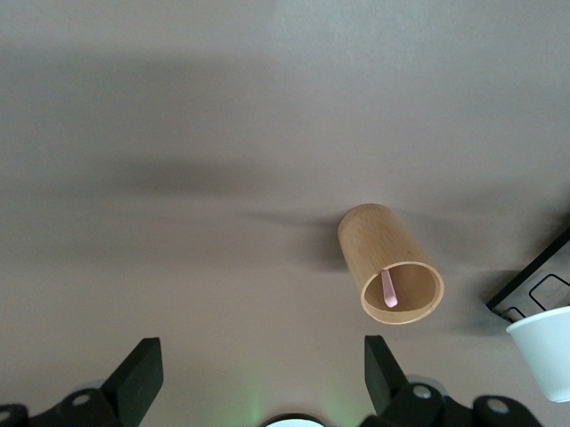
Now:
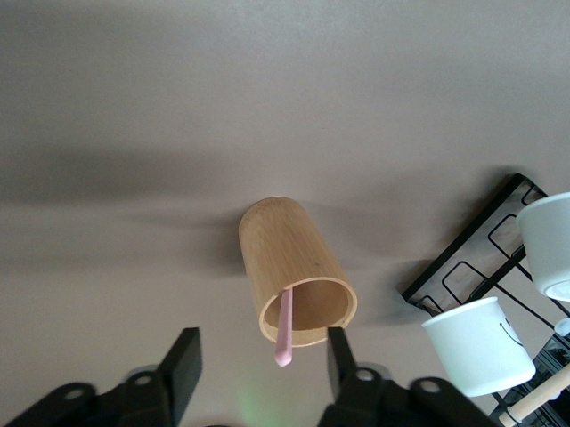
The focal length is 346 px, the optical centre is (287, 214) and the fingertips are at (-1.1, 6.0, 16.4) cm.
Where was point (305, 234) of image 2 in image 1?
[398, 231]
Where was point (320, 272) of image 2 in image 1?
[412, 258]
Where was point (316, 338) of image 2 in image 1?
[407, 319]
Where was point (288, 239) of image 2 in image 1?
[383, 234]
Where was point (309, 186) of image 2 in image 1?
[400, 195]
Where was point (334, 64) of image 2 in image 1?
[424, 93]
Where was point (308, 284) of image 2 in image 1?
[403, 267]
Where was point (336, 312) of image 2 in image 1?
[425, 297]
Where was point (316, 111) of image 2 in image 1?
[407, 132]
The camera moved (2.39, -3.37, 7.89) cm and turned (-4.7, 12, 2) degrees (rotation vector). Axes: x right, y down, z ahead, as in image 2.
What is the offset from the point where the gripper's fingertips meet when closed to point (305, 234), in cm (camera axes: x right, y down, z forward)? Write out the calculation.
Match in image 1: (398, 231)
Lens distortion: small
With the camera's turn undone = (398, 231) rotated by (4.7, -12, -2) degrees = (322, 200)
Shift in y = 200 − 234 = -34 px
Pixels from centre = 200 − 214 = -14 px
Depth = (focal length × move down − pixels from centre × move ahead) / shift = (346 × (-3.37) − (-14) × 7.89) / (-34) = (-1166.02 − (-110.46)) / (-34) = -1055.56 / (-34) = 31.0 cm
Right of the camera = (x − centre x) × depth / focal length = (305 − 287) × 31.0 / 346 = 1.6 cm
Down from the camera = (y − centre y) × depth / focal length = (234 − 214) × 31.0 / 346 = 1.8 cm
From the fingertips = (right, down, depth) − fingertips = (1.6, 1.8, 31.0) − (-1.1, 6.0, 16.4) = (2.7, -4.2, 14.6) cm
Between the fingers? no
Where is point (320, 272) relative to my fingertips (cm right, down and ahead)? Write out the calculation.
Match in image 1: (412, 258)
Lens distortion: small
With the camera's turn undone = (412, 258) rotated by (4.7, -12, -2) degrees = (335, 225)
Shift in y = 225 − 272 = -47 px
Pixels from centre = 225 − 214 = 11 px
Depth = (focal length × move down − pixels from centre × move ahead) / shift = (346 × (-3.37) − 11 × 7.89) / (-47) = (-1166.02 − 86.79) / (-47) = -1252.81 / (-47) = 26.7 cm
Right of the camera = (x − centre x) × depth / focal length = (320 − 287) × 26.7 / 346 = 2.5 cm
Down from the camera = (y − centre y) × depth / focal length = (272 − 214) × 26.7 / 346 = 4.5 cm
From the fingertips = (right, down, depth) − fingertips = (2.5, 4.5, 26.7) − (-1.1, 6.0, 16.4) = (3.6, -1.5, 10.3) cm
Between the fingers? no
